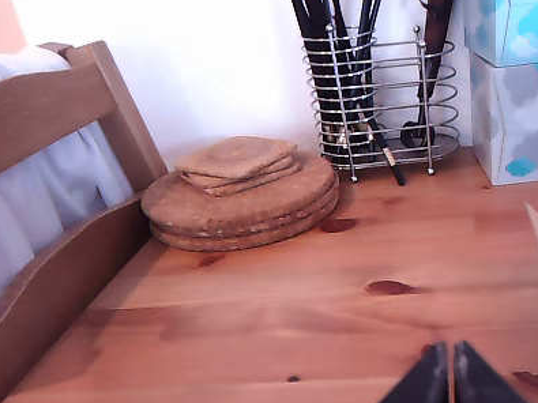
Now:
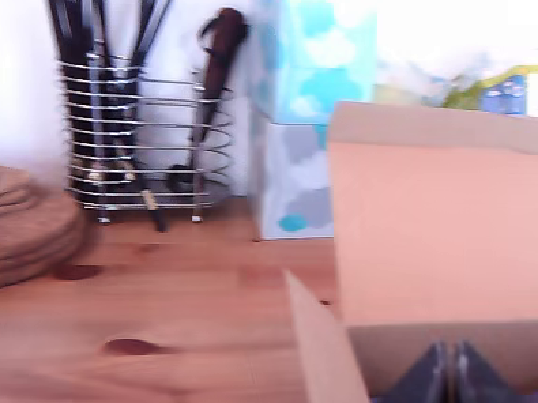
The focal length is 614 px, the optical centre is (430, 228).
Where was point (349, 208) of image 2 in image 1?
out of view
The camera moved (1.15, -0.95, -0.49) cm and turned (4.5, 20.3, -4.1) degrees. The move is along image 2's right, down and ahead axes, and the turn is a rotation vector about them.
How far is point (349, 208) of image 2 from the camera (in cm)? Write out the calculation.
Same point in image 1: out of view, so can't triangulate
Depth by eye ≈ 39.5 cm
